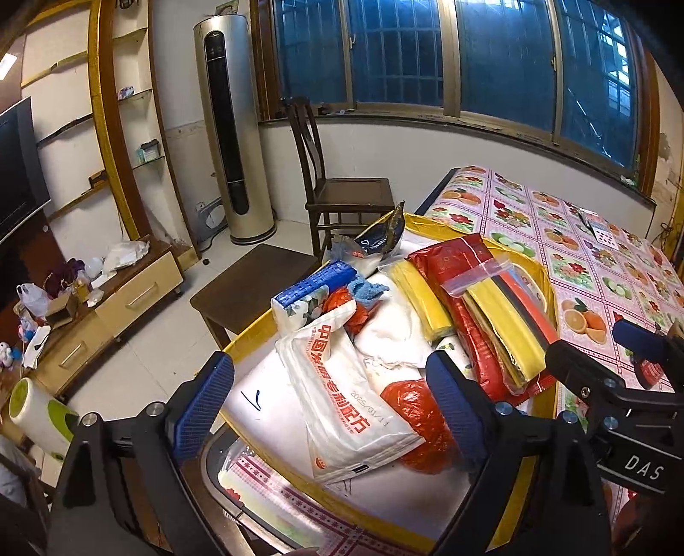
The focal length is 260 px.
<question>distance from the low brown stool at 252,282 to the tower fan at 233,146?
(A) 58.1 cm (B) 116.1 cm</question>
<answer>(B)</answer>
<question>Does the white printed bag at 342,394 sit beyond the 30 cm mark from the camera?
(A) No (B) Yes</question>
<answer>(A)</answer>
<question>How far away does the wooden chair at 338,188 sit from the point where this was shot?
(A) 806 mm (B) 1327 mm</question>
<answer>(B)</answer>
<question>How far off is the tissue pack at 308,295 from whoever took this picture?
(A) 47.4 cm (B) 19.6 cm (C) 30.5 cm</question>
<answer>(B)</answer>
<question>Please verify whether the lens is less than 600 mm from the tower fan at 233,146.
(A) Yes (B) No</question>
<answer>(B)</answer>
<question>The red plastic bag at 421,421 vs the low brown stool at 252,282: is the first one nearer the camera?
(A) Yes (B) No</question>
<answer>(A)</answer>
